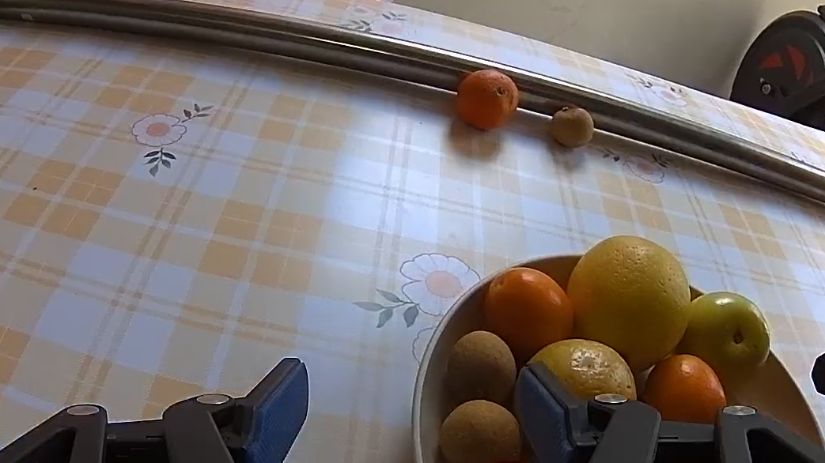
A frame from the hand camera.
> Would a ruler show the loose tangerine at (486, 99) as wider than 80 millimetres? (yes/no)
no
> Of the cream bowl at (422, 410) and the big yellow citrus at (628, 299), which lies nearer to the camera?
The cream bowl.
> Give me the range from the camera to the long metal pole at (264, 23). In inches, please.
Depth: 14.7 inches.
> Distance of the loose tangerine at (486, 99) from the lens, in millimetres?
About 360 millimetres.
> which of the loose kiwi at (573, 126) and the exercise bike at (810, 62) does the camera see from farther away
The exercise bike sits farther back.
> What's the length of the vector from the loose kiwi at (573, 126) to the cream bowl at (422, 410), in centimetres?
Somewhere around 25.0 centimetres.
